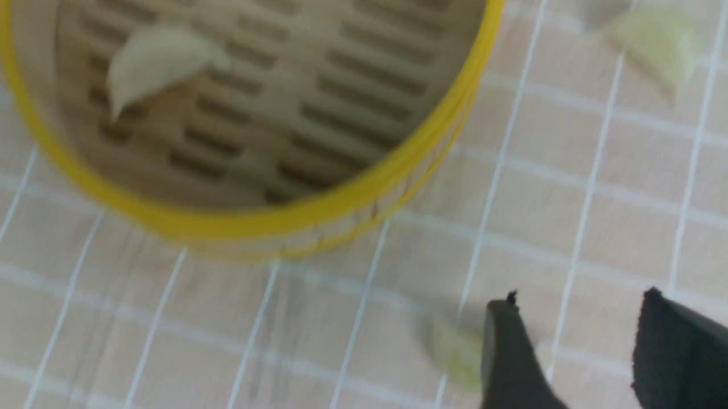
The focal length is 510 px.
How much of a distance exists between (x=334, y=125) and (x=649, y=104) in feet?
0.566

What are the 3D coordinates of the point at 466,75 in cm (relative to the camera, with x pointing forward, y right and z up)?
(22.0, 3.9, 5.9)

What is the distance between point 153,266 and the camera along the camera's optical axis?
0.271 m

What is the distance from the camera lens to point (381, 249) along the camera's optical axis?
269 millimetres

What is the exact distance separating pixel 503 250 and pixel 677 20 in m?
0.167

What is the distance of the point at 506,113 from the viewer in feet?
0.930

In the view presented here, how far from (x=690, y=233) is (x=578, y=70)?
0.105 metres

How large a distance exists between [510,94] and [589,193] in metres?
0.069

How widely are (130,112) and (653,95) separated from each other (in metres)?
0.274

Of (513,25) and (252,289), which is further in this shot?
(513,25)

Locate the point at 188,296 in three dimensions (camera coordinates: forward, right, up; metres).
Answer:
(0.266, -0.096, -0.042)

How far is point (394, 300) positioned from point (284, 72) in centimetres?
12.9

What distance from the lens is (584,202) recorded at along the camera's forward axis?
0.890ft

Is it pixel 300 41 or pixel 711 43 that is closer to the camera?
pixel 300 41

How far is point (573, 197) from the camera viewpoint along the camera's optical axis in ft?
0.893

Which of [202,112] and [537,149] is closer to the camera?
[202,112]

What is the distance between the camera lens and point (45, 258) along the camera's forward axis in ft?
0.895

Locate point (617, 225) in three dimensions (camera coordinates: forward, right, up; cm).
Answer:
(26.8, 12.6, -0.6)

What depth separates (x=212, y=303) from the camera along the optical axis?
26.5 cm

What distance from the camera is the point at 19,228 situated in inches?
10.90

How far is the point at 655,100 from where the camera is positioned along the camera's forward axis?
0.926 ft
